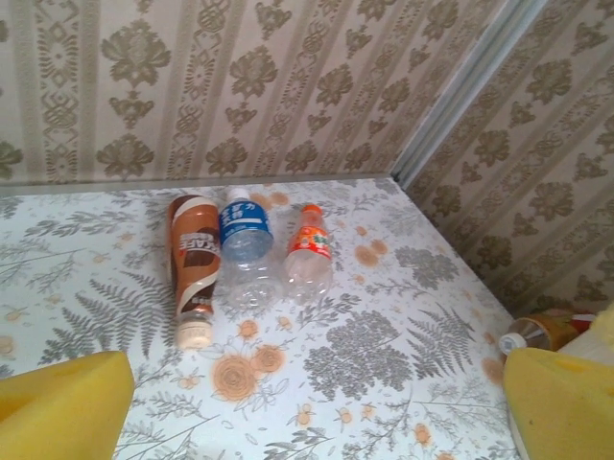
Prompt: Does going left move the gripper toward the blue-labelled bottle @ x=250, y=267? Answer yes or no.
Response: Yes

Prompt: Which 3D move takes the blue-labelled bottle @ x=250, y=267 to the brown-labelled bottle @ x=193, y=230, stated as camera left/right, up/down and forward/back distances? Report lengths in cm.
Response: left 4.9 / up 4.6 / back 7.0

